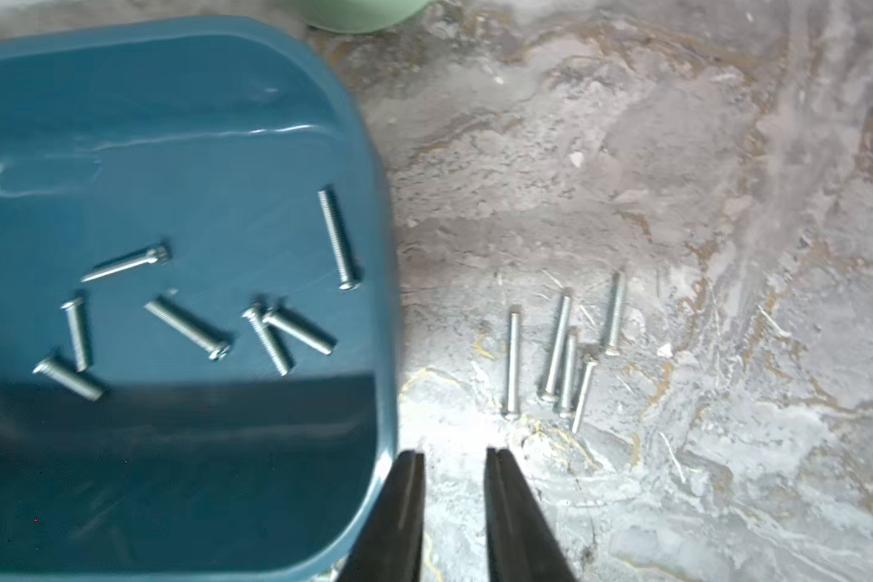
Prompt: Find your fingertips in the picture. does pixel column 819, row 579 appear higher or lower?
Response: Pixel column 819, row 579 is lower in the picture.

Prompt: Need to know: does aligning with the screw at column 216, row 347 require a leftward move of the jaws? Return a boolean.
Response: True

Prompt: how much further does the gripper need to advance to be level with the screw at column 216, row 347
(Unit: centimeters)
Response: The along-axis distance from the fingertips to the screw at column 216, row 347 works out to 8.8 cm.

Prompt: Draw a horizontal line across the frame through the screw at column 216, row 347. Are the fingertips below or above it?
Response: The fingertips appear below the screw at column 216, row 347 in the frame.

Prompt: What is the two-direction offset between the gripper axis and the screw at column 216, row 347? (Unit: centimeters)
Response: The alignment correction needed for the screw at column 216, row 347 in the gripper's frame is 11.6 cm left and 4.1 cm down.

